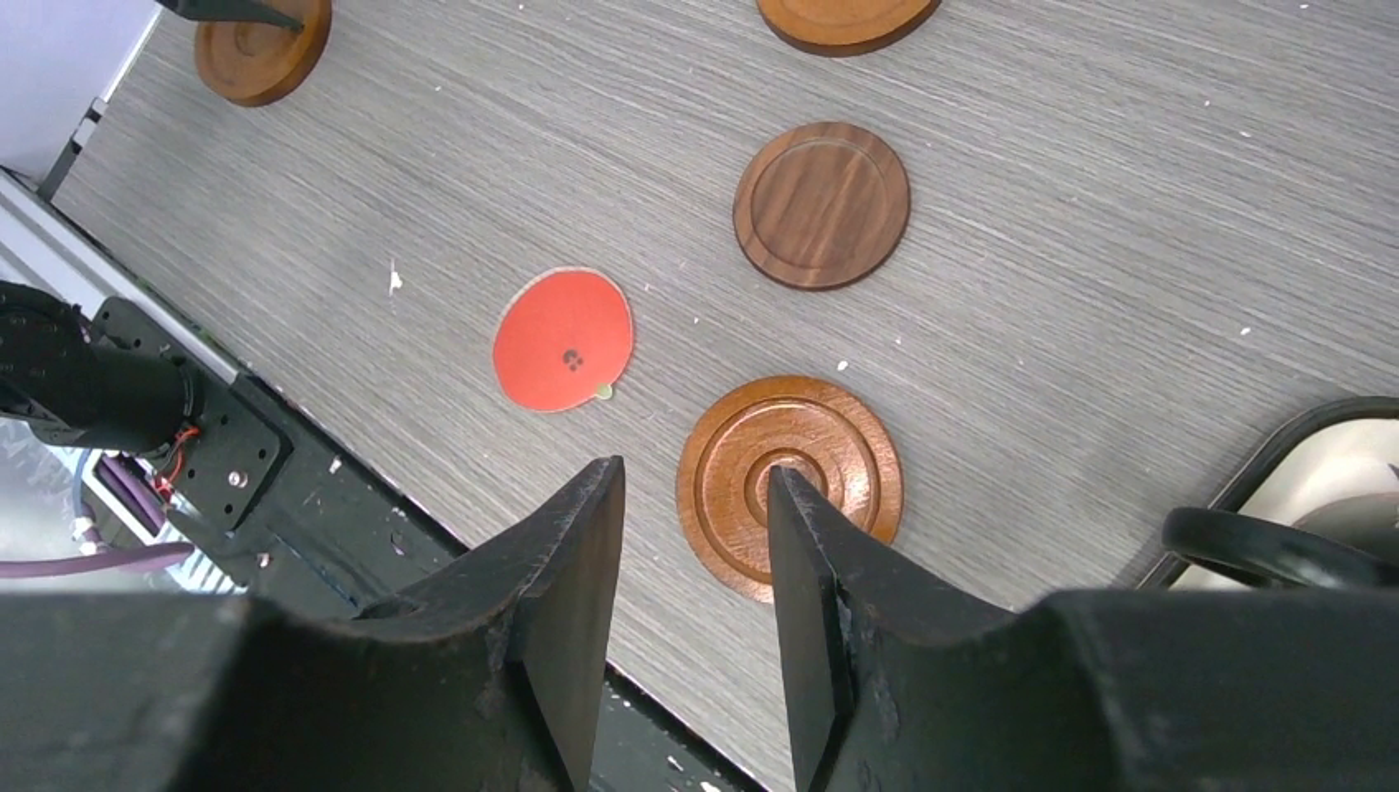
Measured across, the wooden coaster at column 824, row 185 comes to 9 cm.
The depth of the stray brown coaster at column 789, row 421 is 35 cm.
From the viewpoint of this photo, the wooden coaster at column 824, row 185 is 36 cm away.
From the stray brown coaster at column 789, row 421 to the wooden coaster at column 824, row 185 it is 12 cm.
